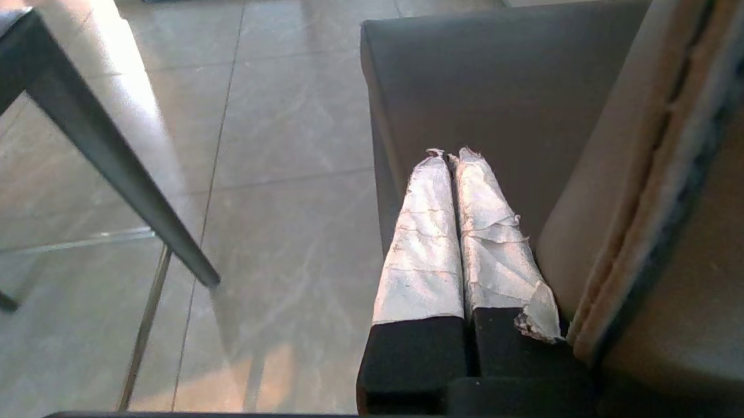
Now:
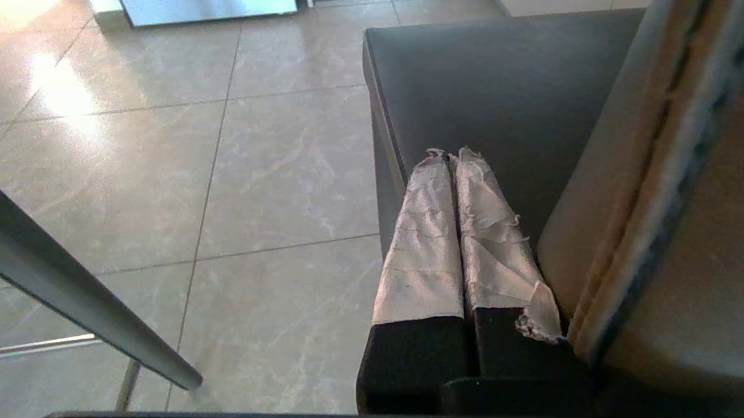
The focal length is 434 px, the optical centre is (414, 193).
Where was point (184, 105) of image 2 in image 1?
[195, 66]
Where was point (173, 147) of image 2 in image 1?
[187, 101]
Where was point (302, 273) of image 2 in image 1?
[304, 199]
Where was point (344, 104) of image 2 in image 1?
[341, 63]
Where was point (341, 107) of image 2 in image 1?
[338, 66]
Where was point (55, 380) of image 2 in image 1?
[95, 282]
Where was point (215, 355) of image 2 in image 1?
[231, 261]
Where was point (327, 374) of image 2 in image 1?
[327, 276]
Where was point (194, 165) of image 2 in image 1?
[206, 115]
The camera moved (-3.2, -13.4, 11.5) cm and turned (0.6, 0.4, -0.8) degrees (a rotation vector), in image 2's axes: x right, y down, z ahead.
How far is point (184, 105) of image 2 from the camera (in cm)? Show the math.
Match in image 1: (195, 66)
Lens distortion: small
Corrected for the turn = (195, 66) rotated by (-0.6, -0.4, 0.8) degrees = (194, 67)
Disparity in y = 67 - 105 = -38 px
Pixels from centre = 67 - 193 = -126 px
Depth = (focal length * move down - pixels from centre * move ahead) / disparity = (434 * (-13.4) - (-126) * 11.5) / (-38) = (-5815.6 - (-1449)) / (-38) = -4366.6 / (-38) = 114.9 cm
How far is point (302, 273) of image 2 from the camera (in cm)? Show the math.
Match in image 1: (304, 199)
Lens distortion: small
Corrected for the turn = (304, 199) rotated by (-0.6, -0.4, 0.8) degrees = (301, 202)
Disparity in y = 202 - 273 = -71 px
Pixels from centre = 202 - 193 = 9 px
Depth = (focal length * move down - pixels from centre * move ahead) / disparity = (434 * (-13.4) - 9 * 11.5) / (-71) = (-5815.6 - 103.5) / (-71) = -5919.1 / (-71) = 83.4 cm
